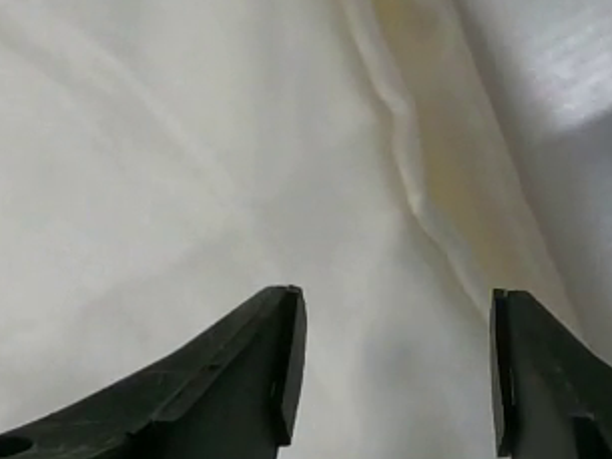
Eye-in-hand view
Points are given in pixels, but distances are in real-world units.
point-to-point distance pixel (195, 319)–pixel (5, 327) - 5.0 inches
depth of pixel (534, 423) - 4.0 inches
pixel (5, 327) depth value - 14.5 inches
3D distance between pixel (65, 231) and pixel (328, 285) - 5.0 inches
